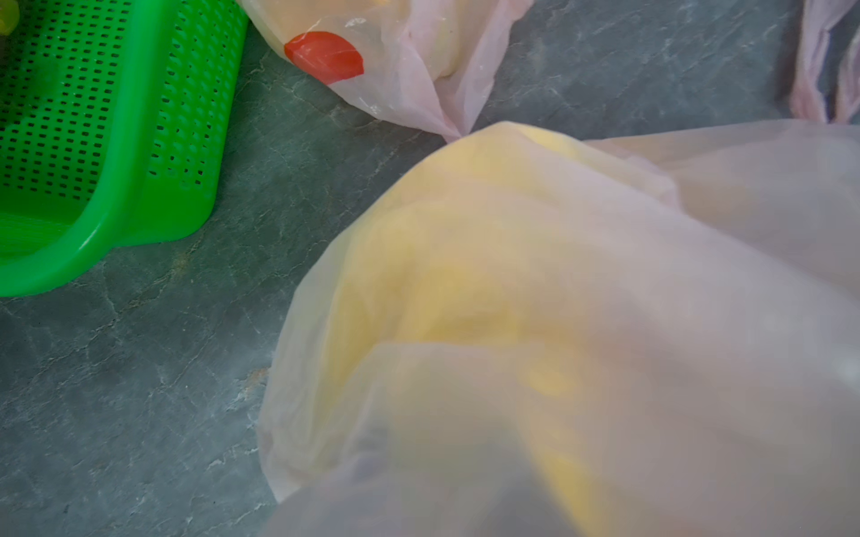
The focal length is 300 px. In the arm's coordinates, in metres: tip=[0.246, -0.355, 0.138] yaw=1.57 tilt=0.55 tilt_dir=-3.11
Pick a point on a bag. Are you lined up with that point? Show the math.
Bag: pixel (407, 58)
Spot straight below the gripper: (437, 353)
Offset right in the picture ≈ -0.014 m
Offset up in the picture ≈ 0.158 m
Picture right, in the arm's axes = (cos(yaw), sin(yaw)) = (cos(1.57), sin(1.57)) = (0.001, 1.000)
Picture up, in the arm's axes = (-sin(yaw), cos(yaw)) = (-1.000, 0.001)
Move = offset right · picture right + offset up · picture up = -0.014 · (0.001, 1.000) + 0.158 · (-1.000, 0.001) = (-0.158, -0.014) m
Target = tip + move = (0.246, -0.355) + (-0.158, -0.014) = (0.088, -0.369) m
Length of the move = √((-0.158)² + (-0.014)²) = 0.159 m
Lined up (within 0.02 m)? 0.159 ≥ 0.02, so no
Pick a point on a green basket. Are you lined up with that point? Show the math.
Green basket: pixel (150, 151)
Spot straight below the gripper: (437, 353)
Offset right in the picture ≈ -0.133 m
Offset up in the picture ≈ 0.105 m
Picture right, in the arm's axes = (cos(yaw), sin(yaw)) = (cos(1.57), sin(1.57)) = (0.001, 1.000)
Picture up, in the arm's axes = (-sin(yaw), cos(yaw)) = (-1.000, 0.001)
Move = offset right · picture right + offset up · picture up = -0.133 · (0.001, 1.000) + 0.105 · (-1.000, 0.001) = (-0.105, -0.133) m
Target = tip + move = (0.246, -0.355) + (-0.105, -0.133) = (0.141, -0.488) m
Length of the move = √((-0.105)² + (-0.133)²) = 0.169 m
Lined up (within 0.02 m)? 0.169 ≥ 0.02, so no
